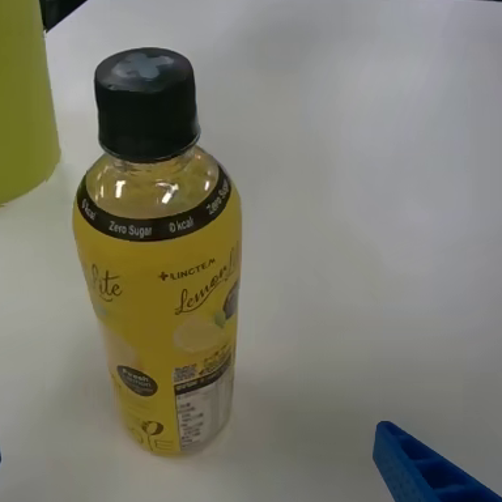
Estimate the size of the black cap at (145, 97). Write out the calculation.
Real size: about 3.4 cm
Edge pixels: (141, 49), (151, 161)
Size in pixels = sqrt((151 - 141)^2 + (161 - 49)^2) = 112 px
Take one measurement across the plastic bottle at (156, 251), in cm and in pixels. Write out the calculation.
Real size: about 5.8 cm
Edge pixels: (79, 251), (239, 251)
Size in pixels = 239 - 79 = 160 px
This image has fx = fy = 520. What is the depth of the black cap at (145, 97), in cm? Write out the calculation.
Distance from the camera = focal length * real size / size in pixels = 520 * 3.4 / 112 = 15.8 cm
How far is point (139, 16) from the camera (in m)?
0.705
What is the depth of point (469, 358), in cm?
32.2
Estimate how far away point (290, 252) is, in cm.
38.9
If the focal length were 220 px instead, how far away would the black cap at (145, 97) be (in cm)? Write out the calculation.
Distance from the camera = focal length * real size / size in pixels = 220 * 3.4 / 112 = 6.7 cm
